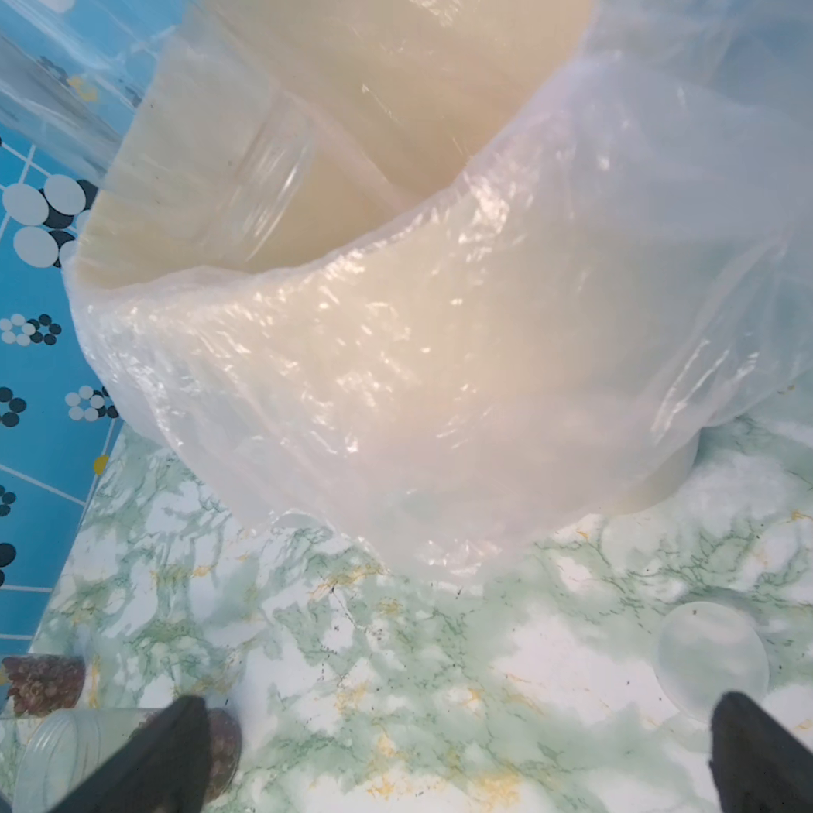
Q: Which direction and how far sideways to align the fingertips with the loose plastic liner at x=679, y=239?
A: 4 centimeters right
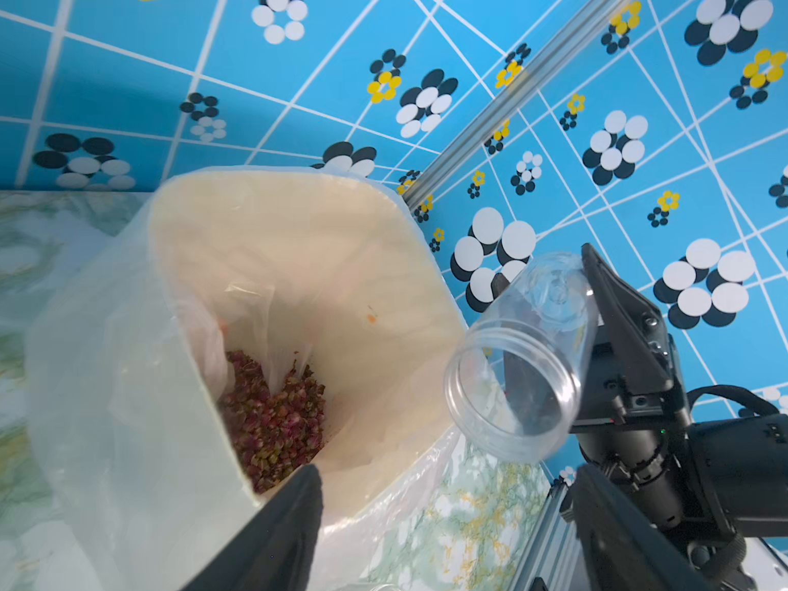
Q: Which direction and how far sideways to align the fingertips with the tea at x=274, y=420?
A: 18 centimeters left
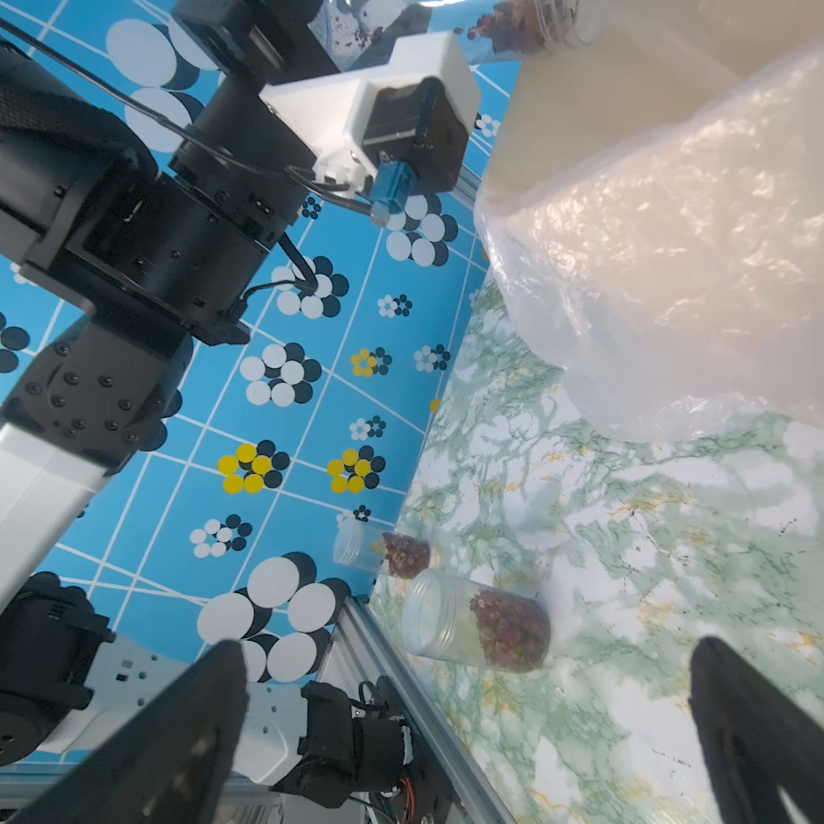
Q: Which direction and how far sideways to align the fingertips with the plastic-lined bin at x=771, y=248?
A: 7 centimeters right
